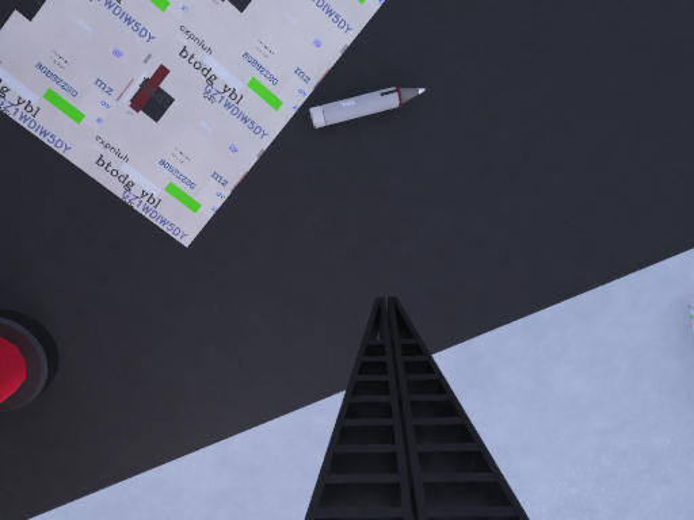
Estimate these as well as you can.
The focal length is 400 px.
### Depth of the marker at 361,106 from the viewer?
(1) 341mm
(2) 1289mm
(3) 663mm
1

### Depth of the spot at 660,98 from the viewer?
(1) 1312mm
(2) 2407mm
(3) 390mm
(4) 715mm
3

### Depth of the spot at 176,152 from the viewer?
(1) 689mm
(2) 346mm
2

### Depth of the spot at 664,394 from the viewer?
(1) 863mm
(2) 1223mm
2

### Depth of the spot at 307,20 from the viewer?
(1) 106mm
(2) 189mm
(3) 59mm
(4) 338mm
4

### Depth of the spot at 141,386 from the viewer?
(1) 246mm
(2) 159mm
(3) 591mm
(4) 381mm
4

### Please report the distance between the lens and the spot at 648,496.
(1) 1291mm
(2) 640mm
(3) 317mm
1

